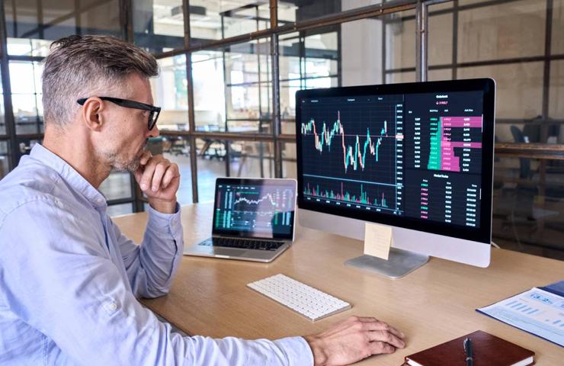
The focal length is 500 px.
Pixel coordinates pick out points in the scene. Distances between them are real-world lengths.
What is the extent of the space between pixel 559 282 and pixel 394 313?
456 mm

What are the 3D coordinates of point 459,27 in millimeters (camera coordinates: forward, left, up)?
(2680, -944, 831)

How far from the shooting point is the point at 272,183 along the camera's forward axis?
1.76m

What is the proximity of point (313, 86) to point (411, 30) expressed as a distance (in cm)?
71

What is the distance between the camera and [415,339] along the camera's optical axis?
102 cm

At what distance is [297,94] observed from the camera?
1.65 meters

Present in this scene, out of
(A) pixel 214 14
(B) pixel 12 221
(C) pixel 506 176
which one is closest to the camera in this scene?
(B) pixel 12 221

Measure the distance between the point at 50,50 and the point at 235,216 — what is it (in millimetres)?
899

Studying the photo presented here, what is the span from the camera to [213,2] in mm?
3010

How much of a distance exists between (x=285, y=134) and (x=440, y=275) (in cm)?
116

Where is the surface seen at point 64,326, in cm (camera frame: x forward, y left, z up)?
(80, 35, -23)

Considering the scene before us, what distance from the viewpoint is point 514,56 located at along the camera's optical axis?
2627mm

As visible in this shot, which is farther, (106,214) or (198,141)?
(198,141)

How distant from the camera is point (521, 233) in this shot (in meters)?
2.27

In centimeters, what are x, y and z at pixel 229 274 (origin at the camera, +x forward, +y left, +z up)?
(146, 15, -27)

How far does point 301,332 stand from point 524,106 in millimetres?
1860

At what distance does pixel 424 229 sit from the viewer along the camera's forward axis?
1332 mm

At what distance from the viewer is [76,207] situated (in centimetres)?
97

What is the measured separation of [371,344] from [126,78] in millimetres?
719

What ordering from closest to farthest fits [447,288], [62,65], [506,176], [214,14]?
[62,65]
[447,288]
[506,176]
[214,14]

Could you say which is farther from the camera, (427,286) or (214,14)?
(214,14)

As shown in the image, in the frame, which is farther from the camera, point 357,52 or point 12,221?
point 357,52

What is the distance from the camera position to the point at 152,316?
0.89m
